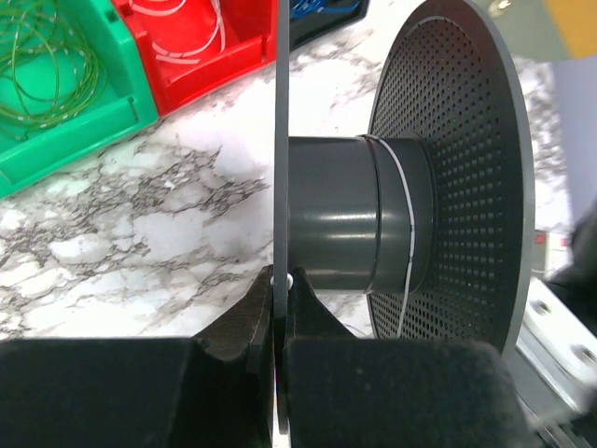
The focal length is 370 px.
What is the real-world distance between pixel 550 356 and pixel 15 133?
0.336m

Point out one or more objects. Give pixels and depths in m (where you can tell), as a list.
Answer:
- whitish cable [412, 239]
- green cable coil [47, 56]
- dark grey spool [345, 224]: 0.163 m

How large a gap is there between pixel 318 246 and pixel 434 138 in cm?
7.2

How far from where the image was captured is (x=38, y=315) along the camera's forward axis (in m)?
0.266

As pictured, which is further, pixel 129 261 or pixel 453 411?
pixel 129 261

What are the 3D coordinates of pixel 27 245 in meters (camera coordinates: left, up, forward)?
(0.199, -0.012, 0.263)

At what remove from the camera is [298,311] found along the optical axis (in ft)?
0.316

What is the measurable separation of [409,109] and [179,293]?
0.775ft

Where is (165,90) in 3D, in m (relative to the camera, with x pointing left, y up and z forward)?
(0.099, 0.101, 0.265)

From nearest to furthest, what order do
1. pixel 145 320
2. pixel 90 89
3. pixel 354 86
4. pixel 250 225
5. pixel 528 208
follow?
pixel 528 208, pixel 90 89, pixel 145 320, pixel 250 225, pixel 354 86

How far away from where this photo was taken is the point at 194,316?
0.322 m

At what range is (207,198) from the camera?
0.327m

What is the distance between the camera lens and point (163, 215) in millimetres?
309

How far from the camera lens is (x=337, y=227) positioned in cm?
16.3

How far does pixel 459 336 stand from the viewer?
14.1cm

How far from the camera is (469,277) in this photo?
13.6cm

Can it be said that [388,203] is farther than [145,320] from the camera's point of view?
No

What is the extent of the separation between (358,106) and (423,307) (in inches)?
11.59
